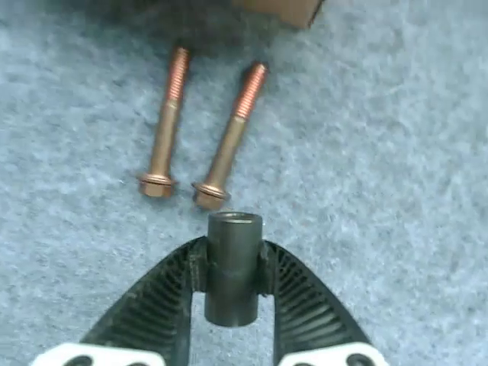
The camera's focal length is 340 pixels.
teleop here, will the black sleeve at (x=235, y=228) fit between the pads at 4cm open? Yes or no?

yes

